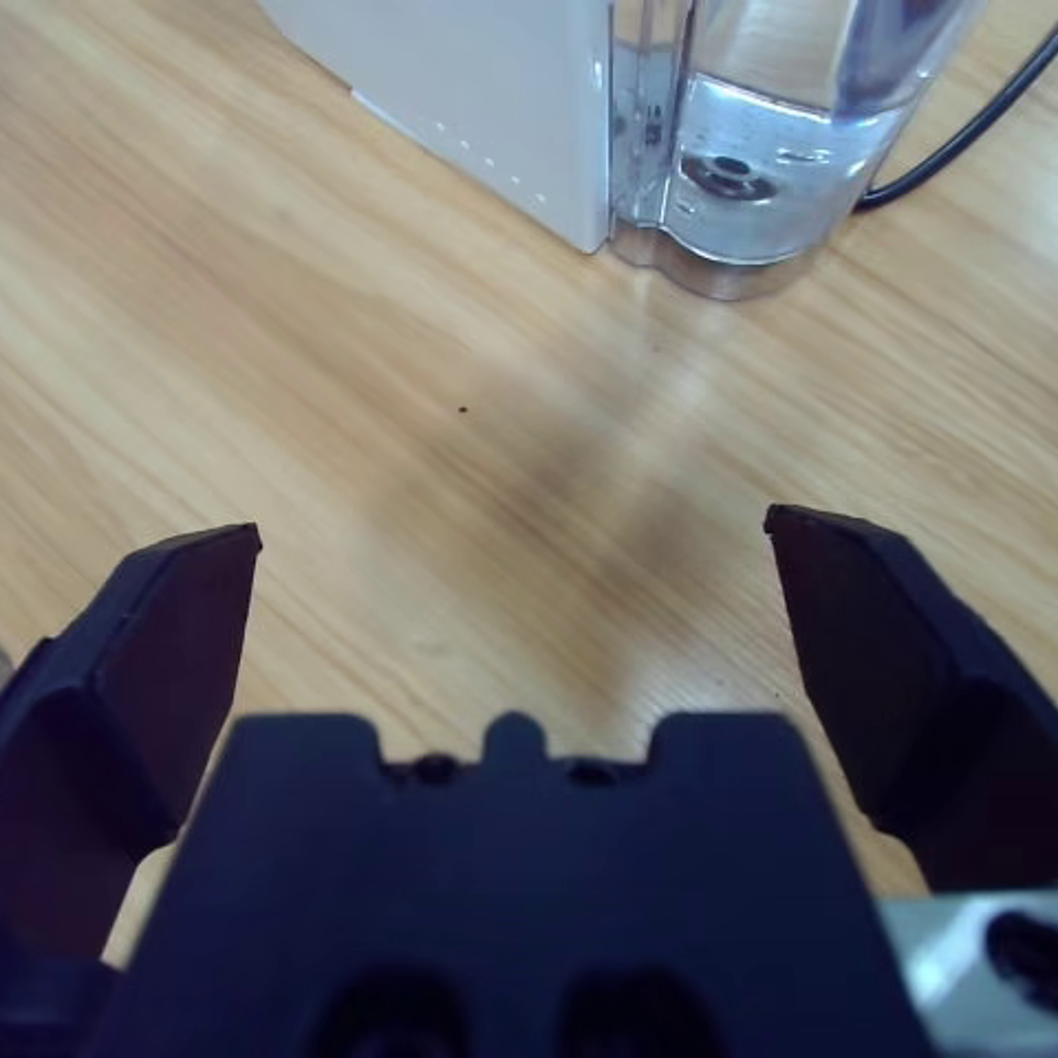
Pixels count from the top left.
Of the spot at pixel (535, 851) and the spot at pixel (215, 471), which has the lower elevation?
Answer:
spot at pixel (215, 471)
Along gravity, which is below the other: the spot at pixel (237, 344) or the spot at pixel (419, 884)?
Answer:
spot at pixel (237, 344)
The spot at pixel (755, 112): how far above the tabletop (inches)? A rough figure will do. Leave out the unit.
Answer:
3
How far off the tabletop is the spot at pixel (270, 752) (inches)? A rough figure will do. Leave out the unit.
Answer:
7
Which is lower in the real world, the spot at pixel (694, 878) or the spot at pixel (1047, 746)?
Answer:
spot at pixel (1047, 746)
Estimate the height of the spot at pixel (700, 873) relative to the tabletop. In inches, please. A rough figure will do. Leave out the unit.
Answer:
7
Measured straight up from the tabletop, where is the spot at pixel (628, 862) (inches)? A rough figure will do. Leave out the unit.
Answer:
7
